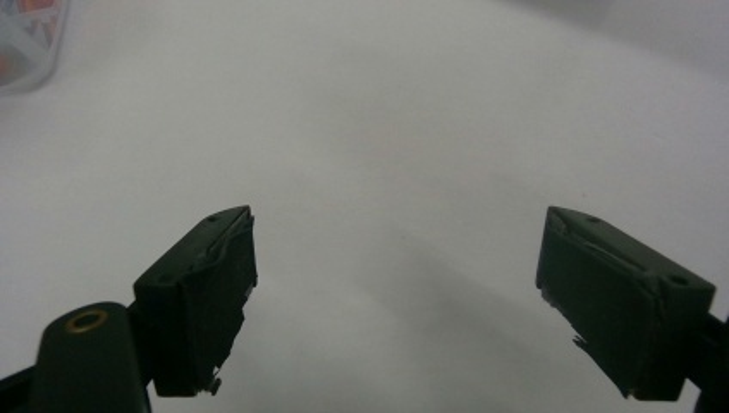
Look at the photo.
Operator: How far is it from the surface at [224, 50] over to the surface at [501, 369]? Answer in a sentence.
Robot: They're about 19.4 centimetres apart.
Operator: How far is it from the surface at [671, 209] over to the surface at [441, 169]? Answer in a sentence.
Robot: They're about 9.3 centimetres apart.
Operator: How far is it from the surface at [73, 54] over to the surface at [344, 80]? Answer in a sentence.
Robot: They're about 14.7 centimetres apart.
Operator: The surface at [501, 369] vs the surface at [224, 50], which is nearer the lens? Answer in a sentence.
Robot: The surface at [501, 369] sits closer.
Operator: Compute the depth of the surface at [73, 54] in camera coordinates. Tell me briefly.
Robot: About 19.7 centimetres from the camera.
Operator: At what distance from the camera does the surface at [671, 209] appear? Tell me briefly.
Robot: 15.0 centimetres.
